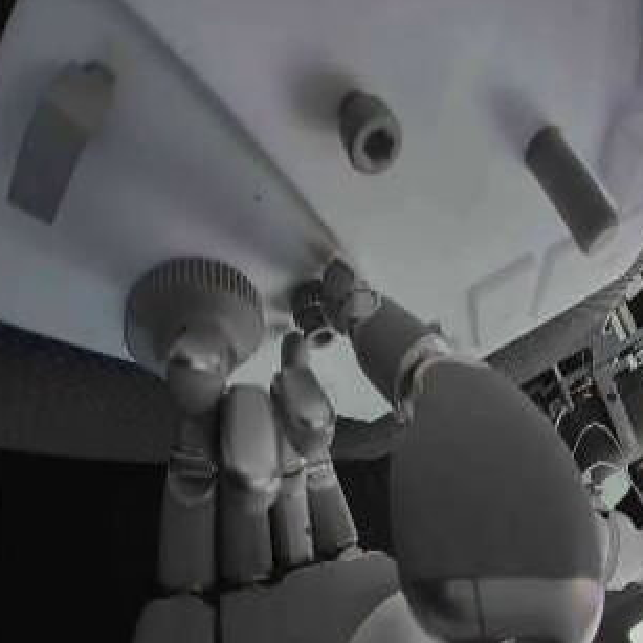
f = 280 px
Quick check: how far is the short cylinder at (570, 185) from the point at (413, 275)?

0.089 metres

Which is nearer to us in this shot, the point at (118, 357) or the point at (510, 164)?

The point at (510, 164)

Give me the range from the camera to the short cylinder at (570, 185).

0.066 metres

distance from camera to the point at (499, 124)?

0.073 metres

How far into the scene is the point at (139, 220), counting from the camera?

0.085 metres

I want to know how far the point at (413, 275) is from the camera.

0.149 metres

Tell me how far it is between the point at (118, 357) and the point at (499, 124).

0.182 metres

